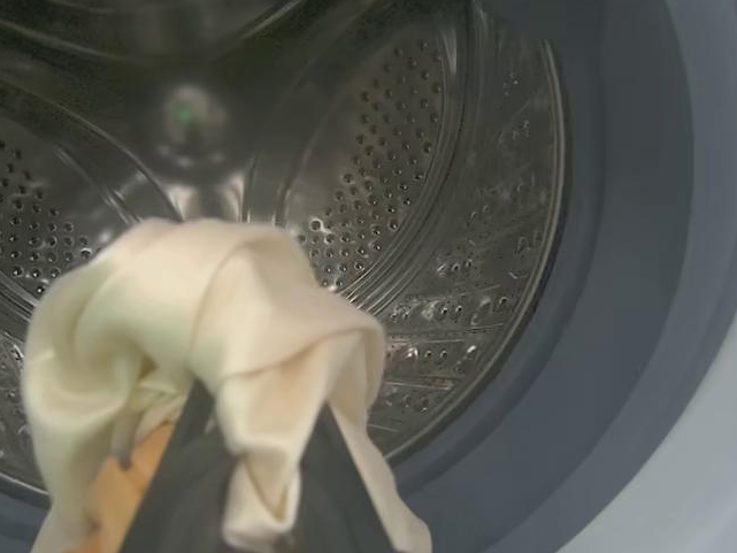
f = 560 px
[INFO] depth at the spot at (x=443, y=251) (mm): 555
[INFO] the drum near (x=179, y=63) z distance from camera (mm): 434
[INFO] 3D dist the drum near (x=179, y=63) to the spot at (x=572, y=347) (mm): 357
[INFO] the spot at (x=385, y=229) range from camera (mm): 575
